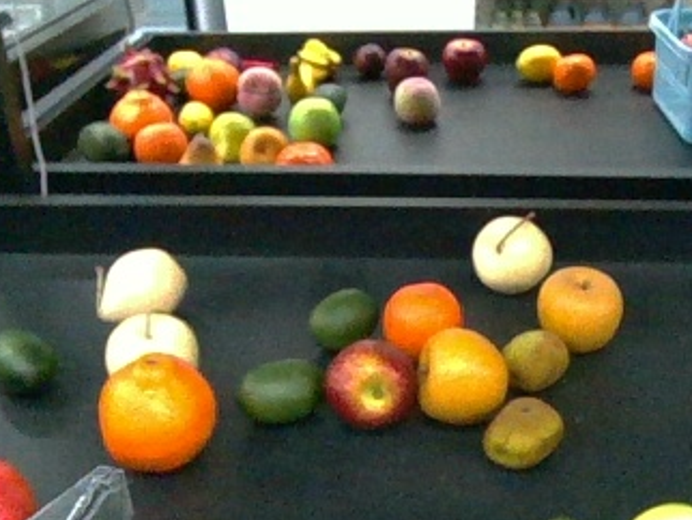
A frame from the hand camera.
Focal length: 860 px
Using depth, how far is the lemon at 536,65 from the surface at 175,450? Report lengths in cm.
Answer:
143.8 cm
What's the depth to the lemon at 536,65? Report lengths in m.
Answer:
1.891 m
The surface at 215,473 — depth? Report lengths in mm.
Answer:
719 mm
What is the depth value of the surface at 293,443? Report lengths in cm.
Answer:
74.8 cm
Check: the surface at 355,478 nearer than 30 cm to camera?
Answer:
no
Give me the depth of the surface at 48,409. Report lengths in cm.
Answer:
81.1 cm
